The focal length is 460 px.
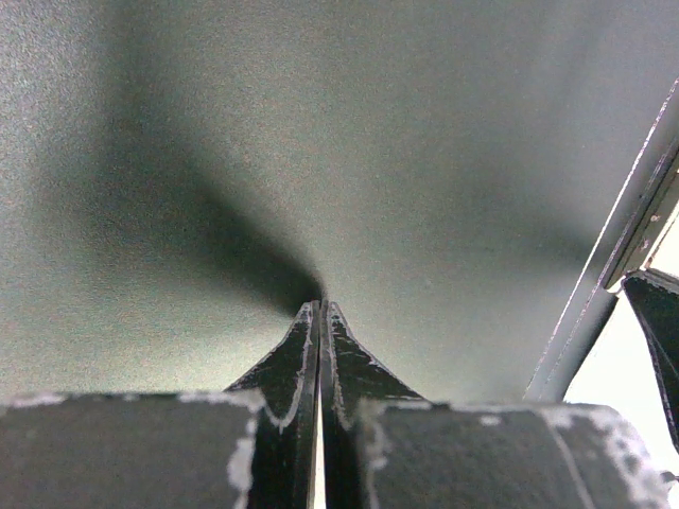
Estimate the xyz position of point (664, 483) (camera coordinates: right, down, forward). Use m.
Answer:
(0.021, 0.015, 0.030)

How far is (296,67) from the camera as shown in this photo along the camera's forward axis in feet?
0.36

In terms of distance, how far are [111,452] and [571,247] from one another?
20.8 cm

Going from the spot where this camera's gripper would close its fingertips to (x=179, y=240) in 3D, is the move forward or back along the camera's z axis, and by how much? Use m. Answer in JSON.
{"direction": "back", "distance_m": 0.031}

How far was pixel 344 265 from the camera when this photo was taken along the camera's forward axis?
0.15 meters

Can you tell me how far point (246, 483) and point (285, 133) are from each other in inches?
3.86

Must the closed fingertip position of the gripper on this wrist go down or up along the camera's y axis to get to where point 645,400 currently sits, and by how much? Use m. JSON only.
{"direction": "down", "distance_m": 0.087}

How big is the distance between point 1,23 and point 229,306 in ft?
0.28

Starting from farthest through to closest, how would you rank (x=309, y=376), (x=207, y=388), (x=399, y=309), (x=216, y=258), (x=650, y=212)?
(x=650, y=212), (x=399, y=309), (x=207, y=388), (x=216, y=258), (x=309, y=376)

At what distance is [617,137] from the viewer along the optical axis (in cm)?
18.0

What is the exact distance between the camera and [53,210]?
3.98 inches

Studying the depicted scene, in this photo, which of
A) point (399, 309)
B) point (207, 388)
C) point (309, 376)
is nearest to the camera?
point (309, 376)

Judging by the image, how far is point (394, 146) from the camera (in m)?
0.14

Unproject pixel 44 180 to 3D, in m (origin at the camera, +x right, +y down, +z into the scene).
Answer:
(-0.064, -0.016, 0.097)

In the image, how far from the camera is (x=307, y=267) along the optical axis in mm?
142

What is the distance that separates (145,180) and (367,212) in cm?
6.5

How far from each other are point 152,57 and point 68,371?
0.280 feet

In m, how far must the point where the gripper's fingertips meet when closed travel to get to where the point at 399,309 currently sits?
0.04

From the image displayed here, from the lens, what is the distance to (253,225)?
4.95 inches

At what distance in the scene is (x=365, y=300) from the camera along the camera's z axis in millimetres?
160

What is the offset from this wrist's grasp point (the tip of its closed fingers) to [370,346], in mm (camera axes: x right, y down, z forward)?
(18, 15, 24)

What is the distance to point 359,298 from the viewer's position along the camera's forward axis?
158 mm

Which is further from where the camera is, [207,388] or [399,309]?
[399,309]

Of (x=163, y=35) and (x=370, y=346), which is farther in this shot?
(x=370, y=346)

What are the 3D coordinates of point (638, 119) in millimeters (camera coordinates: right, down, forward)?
(116, -52, 181)

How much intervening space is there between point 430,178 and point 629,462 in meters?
0.12
